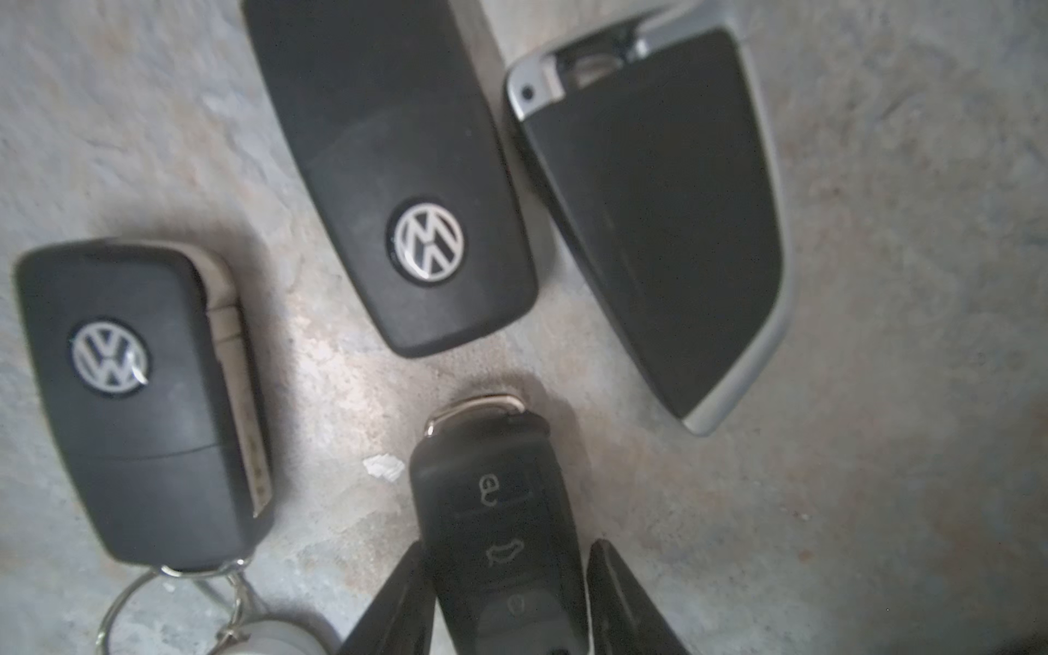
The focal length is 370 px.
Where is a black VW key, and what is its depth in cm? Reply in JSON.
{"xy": [409, 186], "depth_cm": 6.9}
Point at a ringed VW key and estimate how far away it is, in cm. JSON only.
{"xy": [141, 398], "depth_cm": 7.4}
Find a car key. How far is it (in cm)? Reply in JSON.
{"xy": [498, 520], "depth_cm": 8.2}
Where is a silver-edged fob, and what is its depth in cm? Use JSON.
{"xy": [662, 228], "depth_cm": 7.2}
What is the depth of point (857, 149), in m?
0.085
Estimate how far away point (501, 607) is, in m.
0.083
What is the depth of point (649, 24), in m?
0.068
